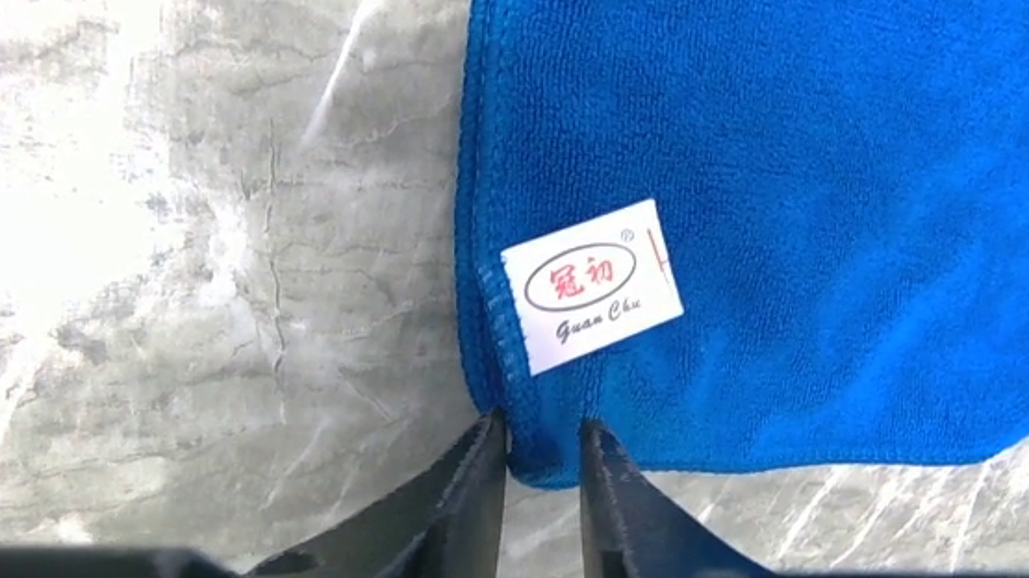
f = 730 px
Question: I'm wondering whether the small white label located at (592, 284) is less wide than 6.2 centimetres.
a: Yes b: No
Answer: a

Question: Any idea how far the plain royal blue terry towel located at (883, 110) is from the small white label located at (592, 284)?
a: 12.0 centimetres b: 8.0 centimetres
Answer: b

